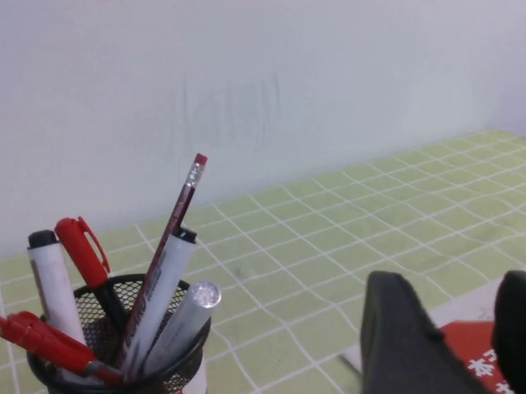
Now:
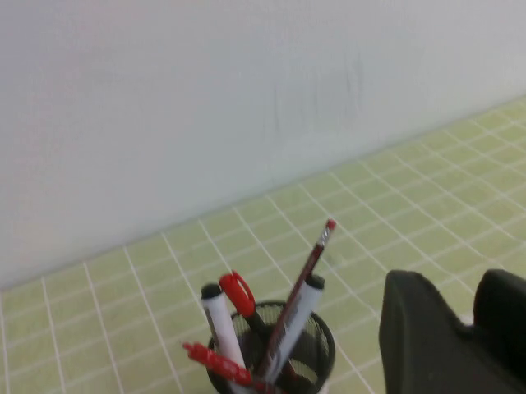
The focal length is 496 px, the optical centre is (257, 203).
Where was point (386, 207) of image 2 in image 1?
[305, 225]
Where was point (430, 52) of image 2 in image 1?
[350, 76]
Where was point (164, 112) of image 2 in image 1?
[51, 93]
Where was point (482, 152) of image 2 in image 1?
[405, 181]
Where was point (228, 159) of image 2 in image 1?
[128, 165]
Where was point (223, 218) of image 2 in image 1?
[118, 234]
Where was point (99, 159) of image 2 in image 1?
out of view
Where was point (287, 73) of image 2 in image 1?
[199, 72]
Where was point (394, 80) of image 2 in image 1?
[315, 102]
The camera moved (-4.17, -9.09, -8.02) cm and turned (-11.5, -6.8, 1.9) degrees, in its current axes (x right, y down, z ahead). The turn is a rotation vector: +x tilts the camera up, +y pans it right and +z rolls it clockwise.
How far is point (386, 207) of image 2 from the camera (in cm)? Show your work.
Same point in image 1: (305, 225)
Lens distortion: small
With the camera's turn undone = (305, 225) rotated by (11.5, 6.8, -1.9) degrees = (366, 121)
Parallax in y = 121 - 207 = -86 px
Pixels from centre = 121 - 203 = -82 px
Depth = (focal length * move down - pixels from centre * move ahead) / parallax = (496 * (-9.09) - (-82) * (-8.02)) / (-86) = (-4508.64 - 657.64) / (-86) = -5166.28 / (-86) = 60.1 cm
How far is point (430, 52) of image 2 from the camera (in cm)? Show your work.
Same point in image 1: (350, 76)
Lens distortion: small
With the camera's turn undone = (350, 76) rotated by (11.5, 6.8, -1.9) degrees = (416, -48)
Parallax in y = -48 - 52 = -100 px
Pixels from centre = -48 - 203 = -251 px
Depth = (focal length * move down - pixels from centre * move ahead) / parallax = (496 * (-9.09) - (-251) * (-8.02)) / (-100) = (-4508.64 - 2013.02) / (-100) = -6521.66 / (-100) = 65.2 cm
